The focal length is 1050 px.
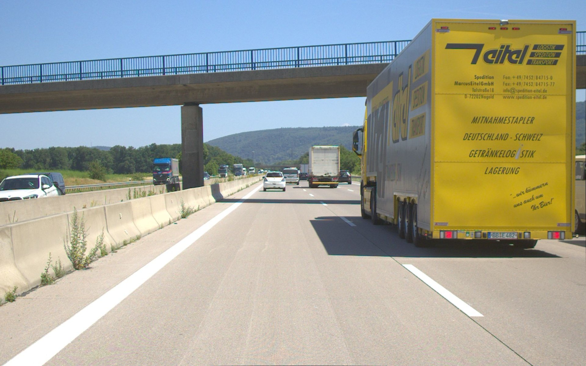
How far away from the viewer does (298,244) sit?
20969 mm

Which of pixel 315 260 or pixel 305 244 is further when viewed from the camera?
pixel 305 244

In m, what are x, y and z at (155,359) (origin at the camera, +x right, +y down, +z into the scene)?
(-1.08, 1.43, 8.36)

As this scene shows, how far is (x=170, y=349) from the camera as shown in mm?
8872

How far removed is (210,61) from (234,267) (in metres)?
36.1

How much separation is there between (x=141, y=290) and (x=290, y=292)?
1.86 meters

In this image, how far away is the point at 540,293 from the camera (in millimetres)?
12949

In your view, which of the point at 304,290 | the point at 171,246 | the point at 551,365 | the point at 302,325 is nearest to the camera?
the point at 551,365

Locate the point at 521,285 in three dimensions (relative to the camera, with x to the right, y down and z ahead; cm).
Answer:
(306, 140, 1392)

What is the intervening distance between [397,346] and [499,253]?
1057 cm

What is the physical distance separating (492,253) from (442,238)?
2.05 metres

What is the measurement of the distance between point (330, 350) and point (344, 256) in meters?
9.61

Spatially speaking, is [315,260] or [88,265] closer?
[88,265]

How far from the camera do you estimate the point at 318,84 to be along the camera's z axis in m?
50.7

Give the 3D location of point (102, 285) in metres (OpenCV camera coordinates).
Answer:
(-2.45, 1.38, 13.62)

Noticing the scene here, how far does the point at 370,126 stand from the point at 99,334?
2398cm

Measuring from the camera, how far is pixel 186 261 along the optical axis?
56.4 feet

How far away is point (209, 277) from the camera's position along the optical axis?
14788 mm

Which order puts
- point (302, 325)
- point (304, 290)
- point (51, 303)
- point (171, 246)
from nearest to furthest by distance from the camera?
point (302, 325)
point (51, 303)
point (304, 290)
point (171, 246)

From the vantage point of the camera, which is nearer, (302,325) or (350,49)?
(302,325)

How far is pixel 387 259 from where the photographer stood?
699 inches

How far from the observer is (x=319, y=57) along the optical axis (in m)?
55.9

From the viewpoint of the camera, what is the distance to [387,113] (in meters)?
28.0
